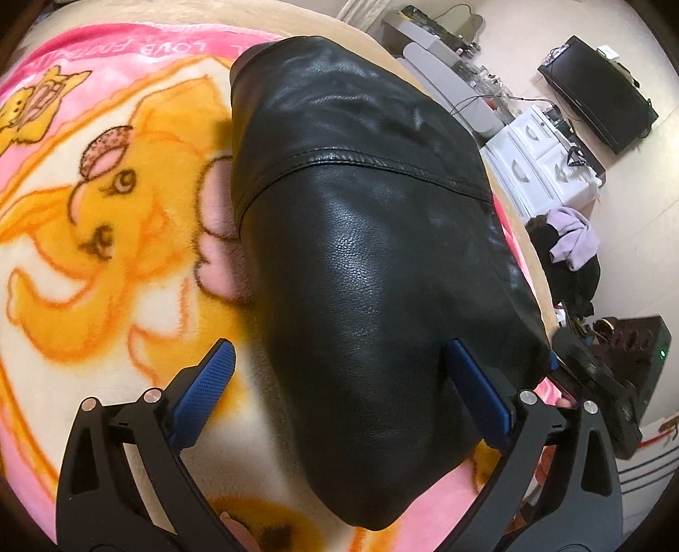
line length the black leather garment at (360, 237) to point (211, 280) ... 4.0in
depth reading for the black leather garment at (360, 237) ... 3.8in
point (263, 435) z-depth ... 4.6in
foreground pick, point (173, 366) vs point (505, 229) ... point (173, 366)
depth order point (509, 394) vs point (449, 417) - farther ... point (449, 417)
